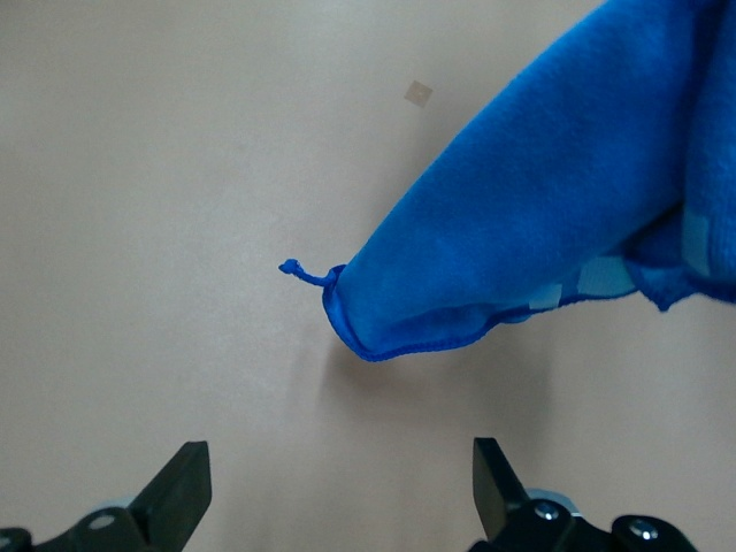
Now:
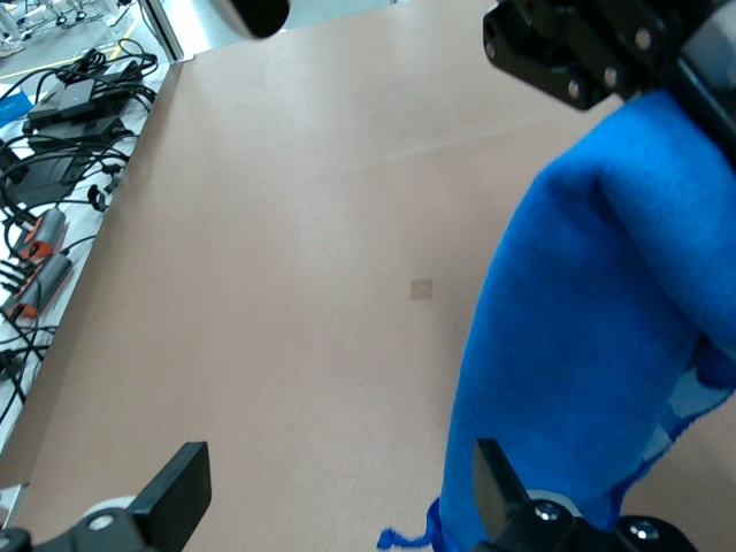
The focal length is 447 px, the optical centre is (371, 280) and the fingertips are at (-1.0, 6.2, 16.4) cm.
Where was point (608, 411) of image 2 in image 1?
[553, 233]
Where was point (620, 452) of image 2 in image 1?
[533, 275]
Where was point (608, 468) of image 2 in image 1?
[516, 283]
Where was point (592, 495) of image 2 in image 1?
[486, 300]
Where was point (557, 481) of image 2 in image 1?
[469, 274]
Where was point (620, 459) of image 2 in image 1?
[528, 281]
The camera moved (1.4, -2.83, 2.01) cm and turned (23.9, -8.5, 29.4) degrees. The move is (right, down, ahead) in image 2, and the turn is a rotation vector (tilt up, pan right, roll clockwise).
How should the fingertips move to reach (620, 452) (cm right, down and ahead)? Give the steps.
In image 1: (533, 275)
Lens distortion: small
With the camera's turn undone = (533, 275) rotated by (-23.9, 8.5, -29.4) degrees = (644, 358)
Disparity in y = 358 - 452 = -94 px
Pixels from centre = 358 - 280 = 78 px
Depth = (focal length × move down - pixels from centre × move ahead) / disparity = (447 × (-2.83) - 78 × 2.01) / (-94) = (-1265.01 - 156.78) / (-94) = -1421.79 / (-94) = 15.1 cm
Right of the camera = (x - centre x) × depth / focal length = (620 - 371) × 15.1 / 447 = 8.4 cm
Down from the camera = (y - centre y) × depth / focal length = (452 - 280) × 15.1 / 447 = 5.8 cm
From the fingertips = (right, down, depth) - fingertips = (8.4, 5.8, 15.1) - (-1.0, 6.2, 16.4) = (9.4, -0.4, -1.3) cm
Between the fingers? no
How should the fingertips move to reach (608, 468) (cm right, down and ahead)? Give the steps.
In image 1: (516, 283)
Lens distortion: small
With the camera's turn undone = (516, 283) rotated by (-23.9, 8.5, -29.4) degrees = (633, 376)
Disparity in y = 376 - 468 = -92 px
Pixels from centre = 376 - 280 = 96 px
Depth = (focal length × move down - pixels from centre × move ahead) / disparity = (447 × (-2.83) - 96 × 2.01) / (-92) = (-1265.01 - 192.96) / (-92) = -1457.97 / (-92) = 15.8 cm
Right of the camera = (x - centre x) × depth / focal length = (608 - 371) × 15.8 / 447 = 8.4 cm
Down from the camera = (y - centre y) × depth / focal length = (468 - 280) × 15.8 / 447 = 6.6 cm
From the fingertips = (right, down, depth) - fingertips = (8.4, 6.6, 15.8) - (-1.0, 6.2, 16.4) = (9.4, 0.4, -0.6) cm
Between the fingers? no
